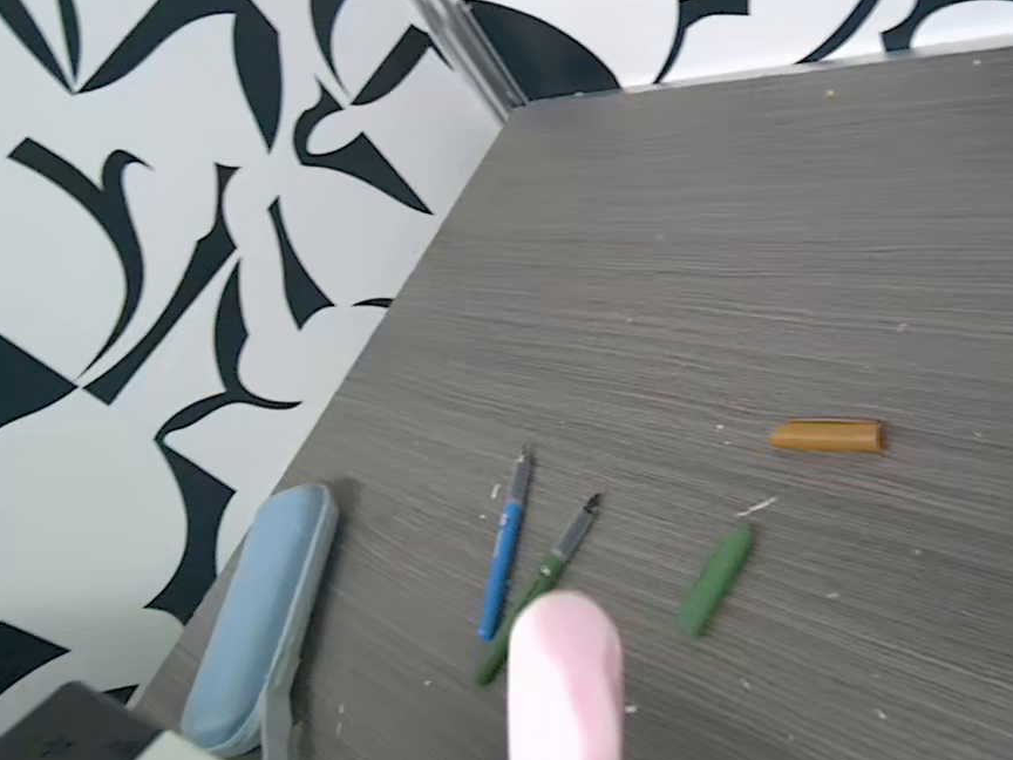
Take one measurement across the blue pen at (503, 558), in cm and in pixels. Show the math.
Real span ≈ 11.7 cm
Endpoints: (486, 639), (527, 450)
Apparent span = √((527 − 486)² + (639 − 450)²) = 193 px
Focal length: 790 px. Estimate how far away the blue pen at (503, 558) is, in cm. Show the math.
Depth = focal length × real span ÷ apparent span = 790 × 11.7 ÷ 193 = 47.9 cm
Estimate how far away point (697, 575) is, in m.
0.417
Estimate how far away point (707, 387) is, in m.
0.485
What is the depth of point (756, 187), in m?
0.564
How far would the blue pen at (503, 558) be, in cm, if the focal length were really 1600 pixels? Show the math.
Depth = focal length × real span ÷ apparent span = 1600 × 11.7 ÷ 193 = 97.0 cm
